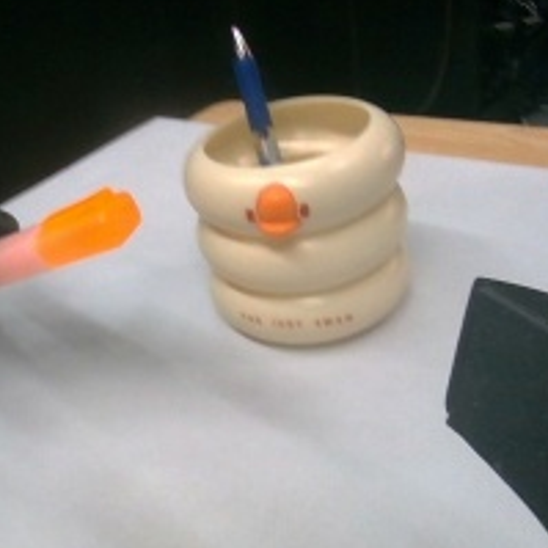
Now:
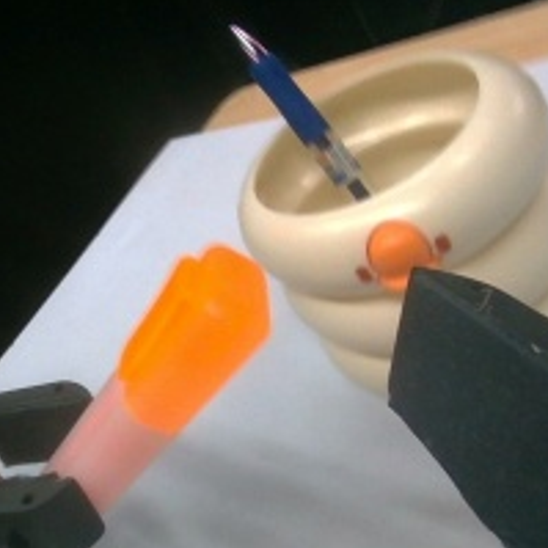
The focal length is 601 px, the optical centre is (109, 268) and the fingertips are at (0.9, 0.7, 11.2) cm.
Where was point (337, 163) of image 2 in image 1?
[267, 151]
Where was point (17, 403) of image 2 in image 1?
out of view
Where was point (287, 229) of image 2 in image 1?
[214, 172]
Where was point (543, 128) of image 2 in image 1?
[396, 165]
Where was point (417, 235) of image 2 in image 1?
[291, 199]
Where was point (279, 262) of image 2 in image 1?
[199, 193]
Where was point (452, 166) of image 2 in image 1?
[330, 166]
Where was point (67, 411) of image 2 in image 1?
out of view
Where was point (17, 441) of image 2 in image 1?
out of view
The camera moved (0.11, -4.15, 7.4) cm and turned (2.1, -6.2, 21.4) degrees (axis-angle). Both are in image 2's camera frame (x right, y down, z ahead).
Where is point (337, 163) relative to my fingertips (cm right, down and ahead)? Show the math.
Same point in image 1: (267, 151)
Lens distortion: small
Corrected for the turn = (267, 151) rotated by (-2.1, 6.2, -21.4) degrees = (284, 107)
Shift in y = 107 - 163 = -56 px
Pixels from centre = 107 - 268 = -161 px
Depth = (focal length * move down - pixels from centre * move ahead) / shift = (601 * (-4.15) - (-161) * 7.4) / (-56) = (-2494.15 - (-1191.4)) / (-56) = -1302.75 / (-56) = 23.3 cm
Right of the camera = (x - centre x) * depth / focal length = (337 - 109) * 23.3 / 601 = 8.8 cm
Down from the camera = (y - centre y) * depth / focal length = (163 - 268) * 23.3 / 601 = -4.1 cm
Offset = (right, down, depth) - fingertips = (8.8, -4.1, 23.3) - (0.9, 0.7, 11.2) = (7.9, -4.8, 12.1) cm
Between the fingers? no
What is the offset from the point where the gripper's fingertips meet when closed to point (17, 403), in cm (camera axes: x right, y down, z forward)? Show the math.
Same point in image 1: out of view, so can't triangulate
Depth by eye: about 18.0 cm
Right of the camera = (x - centre x) * depth / focal length = (17 - 109) * 18.0 / 601 = -2.8 cm
Down from the camera = (y - centre y) * depth / focal length = (403 - 268) * 18.0 / 601 = 4.0 cm
Offset = (right, down, depth) - fingertips = (-2.8, 4.0, 18.0) - (0.9, 0.7, 11.2) = (-3.7, 3.3, 6.8) cm
Between the fingers? no
